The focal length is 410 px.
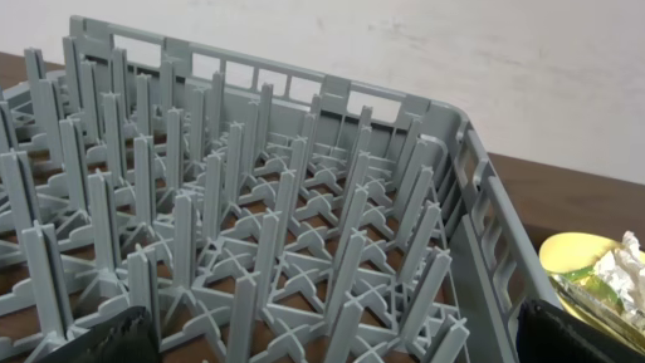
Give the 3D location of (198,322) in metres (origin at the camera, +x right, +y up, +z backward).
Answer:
(-0.078, -0.088, -0.257)

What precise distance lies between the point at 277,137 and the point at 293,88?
71mm

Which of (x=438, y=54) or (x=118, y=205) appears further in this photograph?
(x=438, y=54)

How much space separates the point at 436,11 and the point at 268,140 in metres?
0.278

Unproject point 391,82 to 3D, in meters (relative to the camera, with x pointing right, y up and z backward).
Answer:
(0.099, 0.142, -0.582)

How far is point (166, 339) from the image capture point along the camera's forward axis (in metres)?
0.250

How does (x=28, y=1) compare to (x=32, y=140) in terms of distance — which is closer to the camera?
(x=32, y=140)

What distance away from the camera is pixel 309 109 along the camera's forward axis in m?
0.491

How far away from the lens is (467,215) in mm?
354

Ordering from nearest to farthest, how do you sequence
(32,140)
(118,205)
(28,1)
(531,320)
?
(531,320) → (118,205) → (32,140) → (28,1)

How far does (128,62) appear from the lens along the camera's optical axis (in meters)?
0.490

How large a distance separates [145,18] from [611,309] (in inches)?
24.73

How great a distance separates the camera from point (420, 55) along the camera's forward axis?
1.841ft

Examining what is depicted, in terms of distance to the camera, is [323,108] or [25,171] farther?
[323,108]

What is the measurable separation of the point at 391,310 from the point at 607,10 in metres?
0.503

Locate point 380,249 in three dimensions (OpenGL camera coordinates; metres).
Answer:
(0.049, -0.057, -0.345)

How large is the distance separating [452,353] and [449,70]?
0.453 metres

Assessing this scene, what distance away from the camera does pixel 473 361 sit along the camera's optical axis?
27.0 centimetres

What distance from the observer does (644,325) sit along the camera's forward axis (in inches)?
12.69

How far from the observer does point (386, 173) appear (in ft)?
1.567

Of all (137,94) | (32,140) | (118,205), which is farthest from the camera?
(137,94)

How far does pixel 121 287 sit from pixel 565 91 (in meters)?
0.604

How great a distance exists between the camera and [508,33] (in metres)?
0.540
